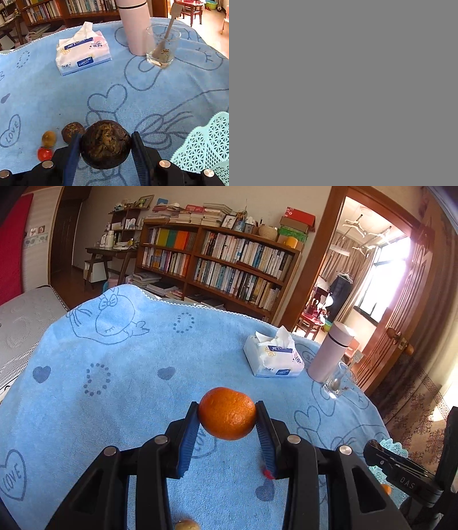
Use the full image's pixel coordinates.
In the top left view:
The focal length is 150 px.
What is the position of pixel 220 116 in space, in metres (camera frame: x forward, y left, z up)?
(0.155, -0.136, -0.029)

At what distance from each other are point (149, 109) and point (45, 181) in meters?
0.212

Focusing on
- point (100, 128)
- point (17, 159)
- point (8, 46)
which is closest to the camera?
point (100, 128)

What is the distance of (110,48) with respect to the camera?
0.389 m

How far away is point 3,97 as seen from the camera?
1.088 feet

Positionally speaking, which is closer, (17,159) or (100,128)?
(100,128)

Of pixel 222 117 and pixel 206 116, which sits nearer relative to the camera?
pixel 222 117

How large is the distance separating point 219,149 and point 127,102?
175mm

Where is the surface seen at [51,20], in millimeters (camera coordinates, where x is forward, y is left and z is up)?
(1512, 722, 863)

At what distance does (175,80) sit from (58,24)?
1.812m

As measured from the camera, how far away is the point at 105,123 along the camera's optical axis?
11.7cm

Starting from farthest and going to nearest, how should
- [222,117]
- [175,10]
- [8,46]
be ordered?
[8,46] > [175,10] > [222,117]

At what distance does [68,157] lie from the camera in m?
0.080

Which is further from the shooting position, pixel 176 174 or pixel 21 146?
pixel 21 146

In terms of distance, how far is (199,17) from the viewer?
218.6 centimetres

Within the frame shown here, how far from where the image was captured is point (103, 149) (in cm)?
10.3

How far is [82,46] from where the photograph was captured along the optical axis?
0.328m

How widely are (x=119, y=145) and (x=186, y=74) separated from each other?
0.238 metres

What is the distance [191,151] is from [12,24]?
227.0 cm

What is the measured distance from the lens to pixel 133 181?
0.578ft

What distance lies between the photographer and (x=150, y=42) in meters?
0.295

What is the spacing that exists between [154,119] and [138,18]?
201mm

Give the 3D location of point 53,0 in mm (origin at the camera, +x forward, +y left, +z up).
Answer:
(1332, 646, 1035)
